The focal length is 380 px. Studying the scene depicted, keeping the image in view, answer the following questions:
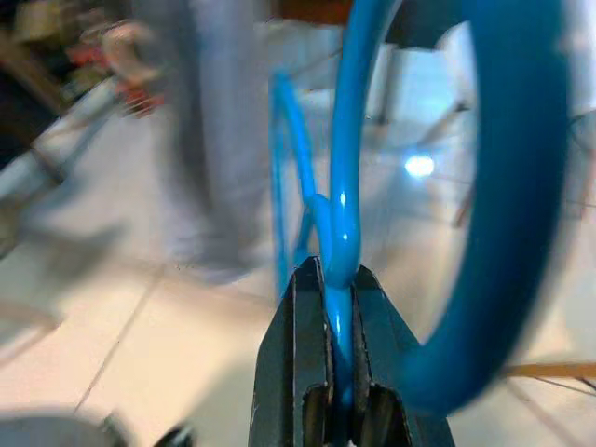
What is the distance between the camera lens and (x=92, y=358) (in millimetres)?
849

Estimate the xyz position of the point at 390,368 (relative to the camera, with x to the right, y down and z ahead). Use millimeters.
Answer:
(16, 26, 64)

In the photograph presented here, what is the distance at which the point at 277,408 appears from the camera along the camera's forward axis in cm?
6.1

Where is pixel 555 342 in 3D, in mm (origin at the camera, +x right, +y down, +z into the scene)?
(553, 274, 800)

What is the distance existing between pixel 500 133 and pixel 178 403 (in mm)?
885

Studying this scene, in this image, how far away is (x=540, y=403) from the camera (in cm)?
74.7

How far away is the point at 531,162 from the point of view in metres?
0.047

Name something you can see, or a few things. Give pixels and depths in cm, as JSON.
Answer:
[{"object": "hook", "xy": [339, 233], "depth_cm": 7.8}]

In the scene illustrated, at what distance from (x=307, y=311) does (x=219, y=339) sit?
848 mm

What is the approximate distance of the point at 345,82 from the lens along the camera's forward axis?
0.270ft

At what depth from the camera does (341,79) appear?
83 millimetres

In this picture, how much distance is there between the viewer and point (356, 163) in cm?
8.6

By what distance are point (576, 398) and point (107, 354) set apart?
3.286 feet

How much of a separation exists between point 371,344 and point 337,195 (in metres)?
0.031

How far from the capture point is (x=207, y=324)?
88.5 centimetres

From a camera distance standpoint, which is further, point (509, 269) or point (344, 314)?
point (344, 314)

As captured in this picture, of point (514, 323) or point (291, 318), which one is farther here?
point (291, 318)
